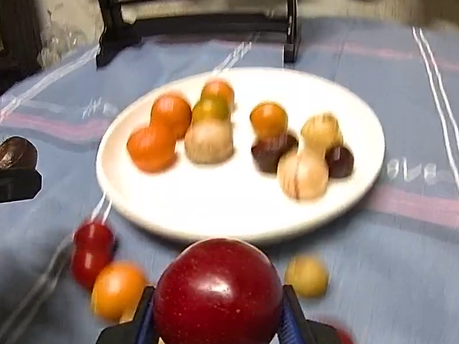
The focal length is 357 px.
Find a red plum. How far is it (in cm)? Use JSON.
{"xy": [219, 301], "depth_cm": 9.2}
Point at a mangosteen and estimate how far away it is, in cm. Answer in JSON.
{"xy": [9, 155], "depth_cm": 17.9}
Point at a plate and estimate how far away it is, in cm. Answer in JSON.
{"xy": [226, 211], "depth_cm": 27.6}
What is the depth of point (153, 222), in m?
0.234
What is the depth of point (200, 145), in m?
0.305
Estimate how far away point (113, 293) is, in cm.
20.2
